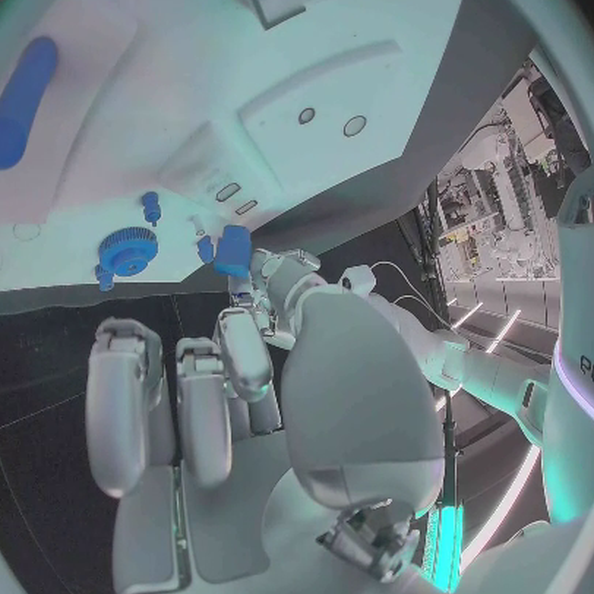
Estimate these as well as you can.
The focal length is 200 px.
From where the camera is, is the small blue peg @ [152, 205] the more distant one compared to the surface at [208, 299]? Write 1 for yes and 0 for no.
0

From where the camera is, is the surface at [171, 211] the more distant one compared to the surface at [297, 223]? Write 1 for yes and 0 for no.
0

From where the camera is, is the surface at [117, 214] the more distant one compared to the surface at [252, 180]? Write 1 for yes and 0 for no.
0

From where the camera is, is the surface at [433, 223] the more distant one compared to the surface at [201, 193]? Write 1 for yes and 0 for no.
1

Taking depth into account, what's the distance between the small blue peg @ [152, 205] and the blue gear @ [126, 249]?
It comes to 5.3 cm.

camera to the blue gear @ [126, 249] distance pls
Depth: 13.7 cm.

